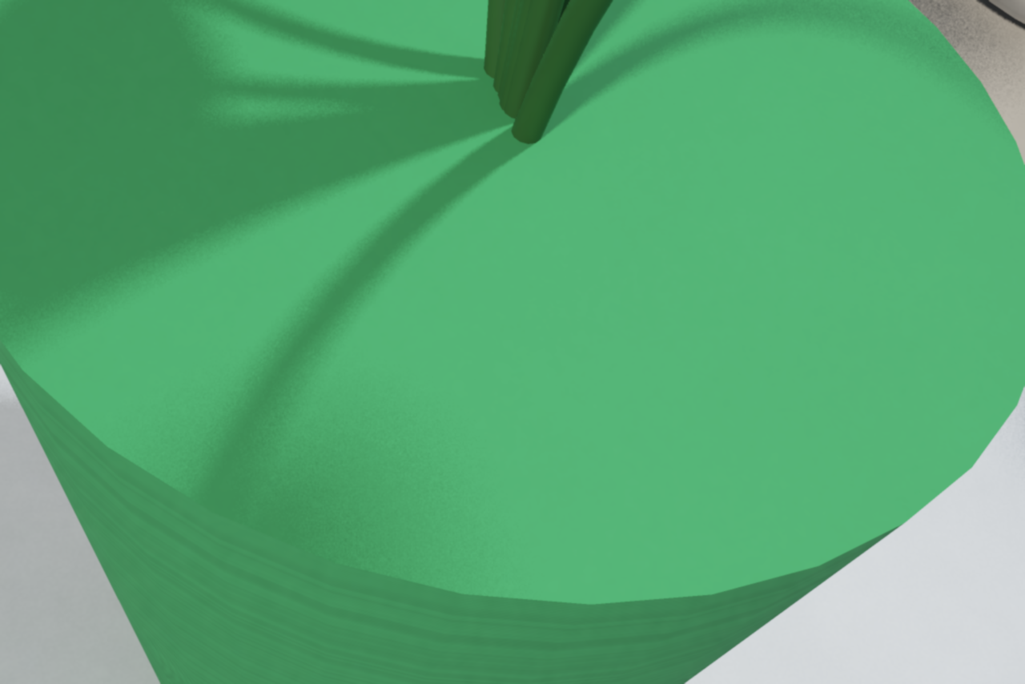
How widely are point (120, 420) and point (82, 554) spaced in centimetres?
14.2

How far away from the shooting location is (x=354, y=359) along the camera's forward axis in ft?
0.457

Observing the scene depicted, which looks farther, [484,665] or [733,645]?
[733,645]

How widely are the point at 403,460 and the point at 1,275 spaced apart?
4.7cm

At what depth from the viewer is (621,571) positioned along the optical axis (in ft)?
0.425

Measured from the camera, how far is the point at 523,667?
14.6 centimetres

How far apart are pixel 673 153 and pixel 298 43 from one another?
0.050 metres

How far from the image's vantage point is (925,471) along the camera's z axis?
0.145 meters

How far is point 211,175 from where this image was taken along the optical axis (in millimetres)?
152

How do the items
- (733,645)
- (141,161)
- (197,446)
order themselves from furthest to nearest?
(733,645) > (141,161) > (197,446)

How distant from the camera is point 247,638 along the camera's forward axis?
0.157 metres

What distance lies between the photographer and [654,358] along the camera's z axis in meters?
0.147

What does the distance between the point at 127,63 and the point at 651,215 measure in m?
0.067

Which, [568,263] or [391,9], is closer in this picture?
[568,263]

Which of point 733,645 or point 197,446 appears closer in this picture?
point 197,446

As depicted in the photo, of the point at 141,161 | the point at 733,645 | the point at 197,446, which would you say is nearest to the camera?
the point at 197,446

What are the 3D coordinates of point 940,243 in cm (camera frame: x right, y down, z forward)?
(5.5, -1.3, 16.9)

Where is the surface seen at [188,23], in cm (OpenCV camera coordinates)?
(-4.1, -4.0, 16.8)

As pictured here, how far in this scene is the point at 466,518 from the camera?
13.0 centimetres

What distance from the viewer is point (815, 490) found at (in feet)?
0.460

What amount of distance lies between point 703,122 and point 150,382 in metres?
0.082

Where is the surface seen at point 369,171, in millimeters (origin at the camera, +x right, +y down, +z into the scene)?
(-17, -20, 157)

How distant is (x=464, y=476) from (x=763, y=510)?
31 mm
